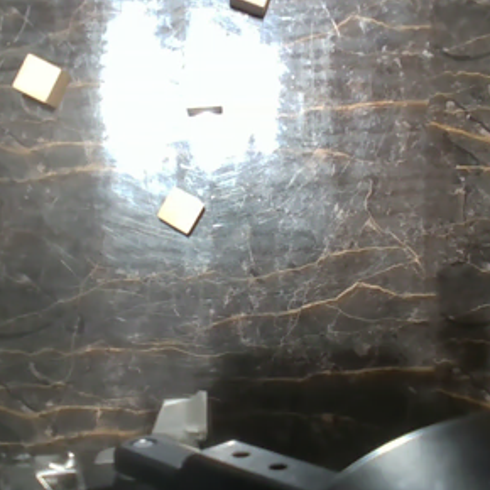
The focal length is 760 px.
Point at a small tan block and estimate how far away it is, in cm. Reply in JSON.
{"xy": [43, 80], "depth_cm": 40.2}
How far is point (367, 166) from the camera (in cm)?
42.2
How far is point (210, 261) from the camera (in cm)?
42.4
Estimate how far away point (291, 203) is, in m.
0.423
